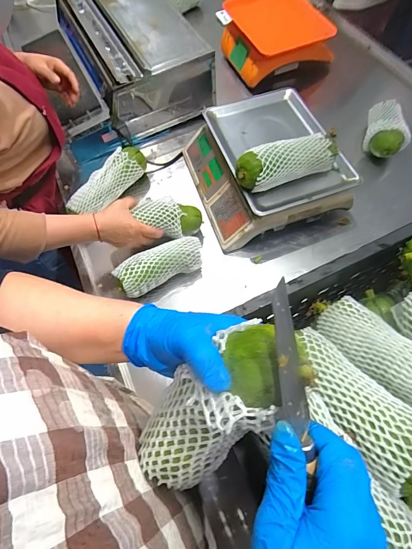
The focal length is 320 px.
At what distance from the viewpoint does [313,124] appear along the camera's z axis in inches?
31.62

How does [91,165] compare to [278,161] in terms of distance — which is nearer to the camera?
[278,161]

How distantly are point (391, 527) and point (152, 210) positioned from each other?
58.8cm

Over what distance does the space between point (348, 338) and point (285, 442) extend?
0.242m

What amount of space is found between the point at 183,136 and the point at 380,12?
1.067 m

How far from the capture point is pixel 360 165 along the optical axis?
865 millimetres

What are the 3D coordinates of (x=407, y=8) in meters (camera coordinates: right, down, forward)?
(0.941, -1.242, 1.481)

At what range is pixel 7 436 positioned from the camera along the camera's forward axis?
17.8cm

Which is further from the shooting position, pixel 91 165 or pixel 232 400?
pixel 91 165

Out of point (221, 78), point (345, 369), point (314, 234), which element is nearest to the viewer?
point (345, 369)

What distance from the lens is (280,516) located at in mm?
189

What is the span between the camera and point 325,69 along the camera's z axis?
99.2 centimetres

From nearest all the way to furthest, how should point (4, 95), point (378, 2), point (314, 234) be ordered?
point (4, 95) < point (314, 234) < point (378, 2)

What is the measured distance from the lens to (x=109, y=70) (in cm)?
79.1

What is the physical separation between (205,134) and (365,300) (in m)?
0.557

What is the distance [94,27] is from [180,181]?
1.573ft

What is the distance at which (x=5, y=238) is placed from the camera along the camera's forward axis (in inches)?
21.48

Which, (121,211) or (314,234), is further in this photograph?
(314,234)

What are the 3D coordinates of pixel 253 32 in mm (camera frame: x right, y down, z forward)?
(164, -838, 1096)

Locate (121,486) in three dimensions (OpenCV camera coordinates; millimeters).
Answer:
(-66, 164, 246)

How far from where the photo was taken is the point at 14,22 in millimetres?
1276

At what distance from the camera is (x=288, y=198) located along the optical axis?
2.161 feet

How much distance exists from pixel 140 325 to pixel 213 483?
397 millimetres
